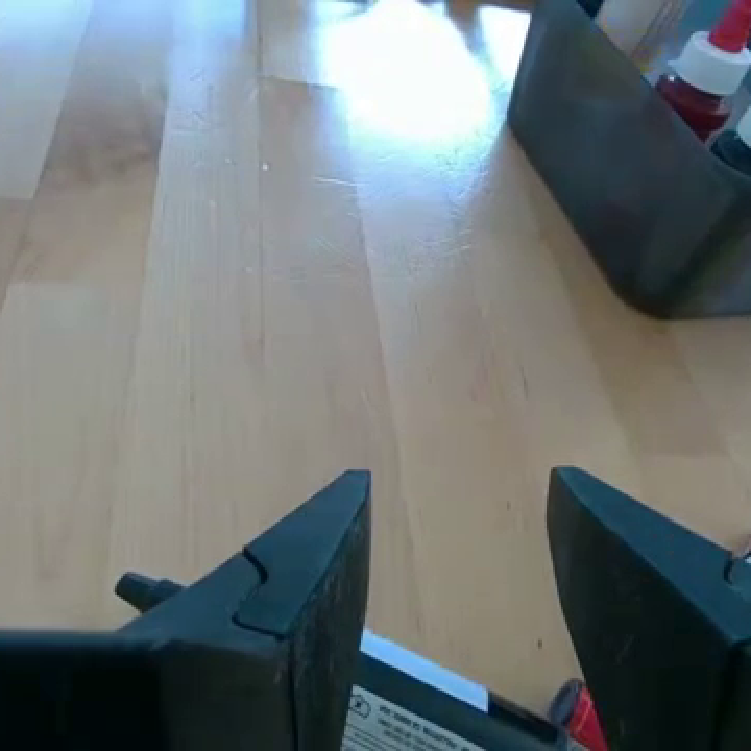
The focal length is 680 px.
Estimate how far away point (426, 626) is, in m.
0.203
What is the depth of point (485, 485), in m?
0.241
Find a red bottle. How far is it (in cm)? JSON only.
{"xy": [710, 69], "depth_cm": 28.9}
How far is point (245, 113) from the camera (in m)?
0.356
